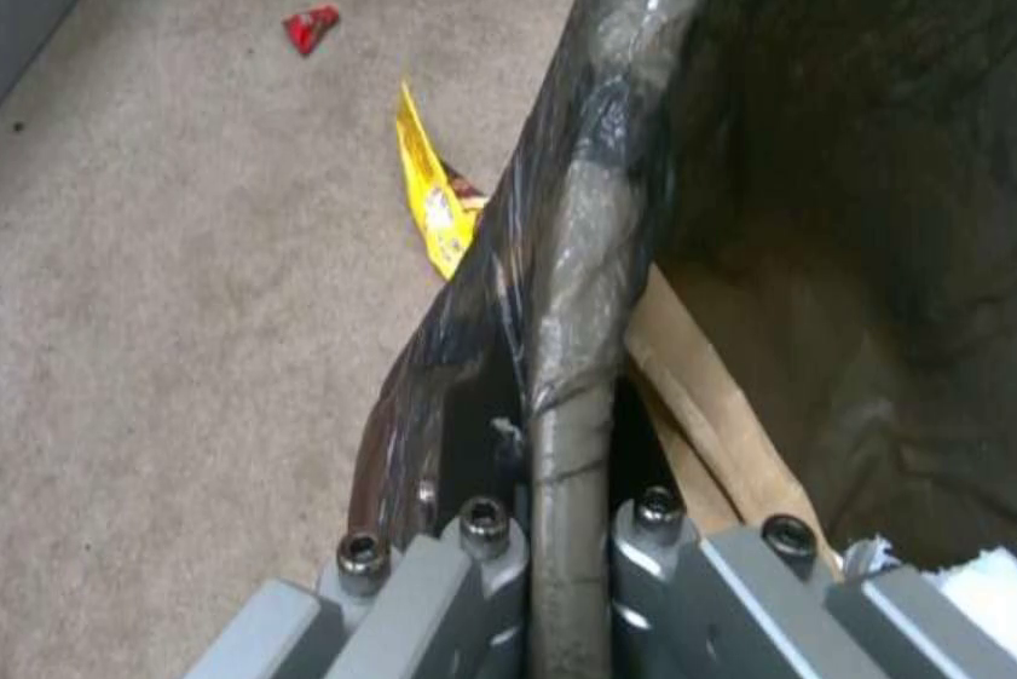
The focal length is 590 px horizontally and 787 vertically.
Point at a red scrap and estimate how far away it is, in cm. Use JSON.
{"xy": [307, 26], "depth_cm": 67.8}
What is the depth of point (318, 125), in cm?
60.7
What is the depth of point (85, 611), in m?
0.378
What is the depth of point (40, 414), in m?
0.445
